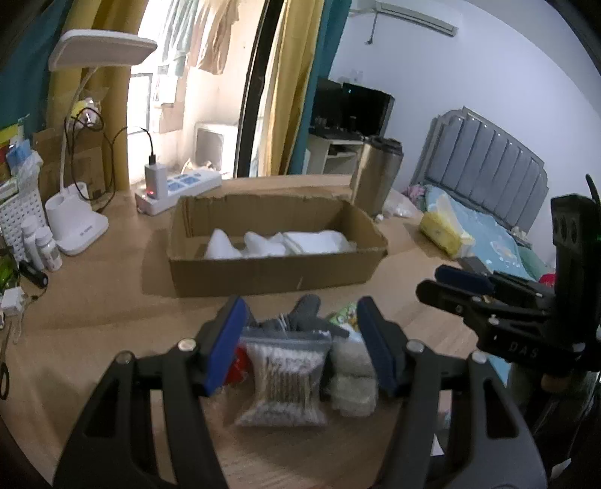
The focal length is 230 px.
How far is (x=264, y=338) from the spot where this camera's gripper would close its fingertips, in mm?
80

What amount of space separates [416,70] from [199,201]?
2256 mm

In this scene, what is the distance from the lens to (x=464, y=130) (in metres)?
1.505

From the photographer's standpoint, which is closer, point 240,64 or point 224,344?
point 224,344

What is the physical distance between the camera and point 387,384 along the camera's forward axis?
6.7cm

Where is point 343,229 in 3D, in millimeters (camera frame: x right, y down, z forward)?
(74, -22, 378)

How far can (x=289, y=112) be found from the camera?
946mm

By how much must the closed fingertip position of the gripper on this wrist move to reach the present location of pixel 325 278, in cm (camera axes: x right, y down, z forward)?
(3.3, 0.9, 14.7)

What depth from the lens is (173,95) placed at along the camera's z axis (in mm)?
1743

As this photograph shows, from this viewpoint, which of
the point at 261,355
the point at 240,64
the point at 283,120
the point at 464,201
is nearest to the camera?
the point at 261,355

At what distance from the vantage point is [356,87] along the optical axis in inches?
62.18

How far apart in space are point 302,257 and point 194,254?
0.506ft

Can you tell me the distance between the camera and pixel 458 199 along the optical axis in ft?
5.822

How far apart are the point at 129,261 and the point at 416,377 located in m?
0.337

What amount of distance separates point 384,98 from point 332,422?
2006 millimetres

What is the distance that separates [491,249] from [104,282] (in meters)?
1.834

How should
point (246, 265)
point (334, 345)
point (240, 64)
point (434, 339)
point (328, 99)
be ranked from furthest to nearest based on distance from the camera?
point (328, 99) > point (240, 64) > point (434, 339) > point (246, 265) > point (334, 345)

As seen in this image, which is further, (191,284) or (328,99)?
(328,99)

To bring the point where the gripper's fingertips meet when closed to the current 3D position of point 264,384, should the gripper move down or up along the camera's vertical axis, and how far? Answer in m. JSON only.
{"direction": "down", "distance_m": 0.072}

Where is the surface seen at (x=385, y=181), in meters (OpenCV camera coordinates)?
(0.176, -0.124, 0.433)

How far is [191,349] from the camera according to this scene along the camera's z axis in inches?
2.78

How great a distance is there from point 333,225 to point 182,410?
0.358m

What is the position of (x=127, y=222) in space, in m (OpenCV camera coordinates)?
(-0.297, -0.035, 0.317)

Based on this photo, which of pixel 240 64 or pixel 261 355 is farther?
pixel 240 64

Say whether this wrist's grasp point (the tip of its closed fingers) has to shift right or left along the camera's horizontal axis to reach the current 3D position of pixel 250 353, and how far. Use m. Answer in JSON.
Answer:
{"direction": "left", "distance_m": 0.040}

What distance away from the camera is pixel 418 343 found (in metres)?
0.073

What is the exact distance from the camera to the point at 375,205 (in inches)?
18.51
